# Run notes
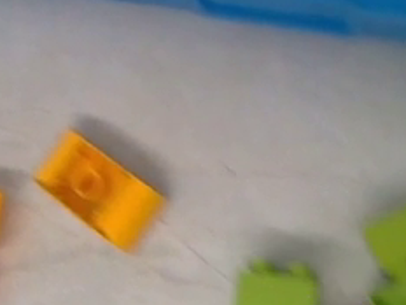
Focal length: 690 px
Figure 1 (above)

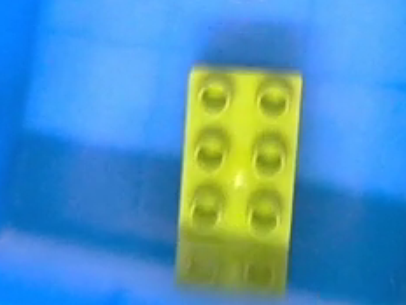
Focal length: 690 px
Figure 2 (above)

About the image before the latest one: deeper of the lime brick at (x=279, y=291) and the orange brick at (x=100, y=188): The orange brick
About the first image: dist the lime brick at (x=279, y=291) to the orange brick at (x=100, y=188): 3.7 inches
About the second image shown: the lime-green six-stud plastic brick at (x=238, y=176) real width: 1.3 inches
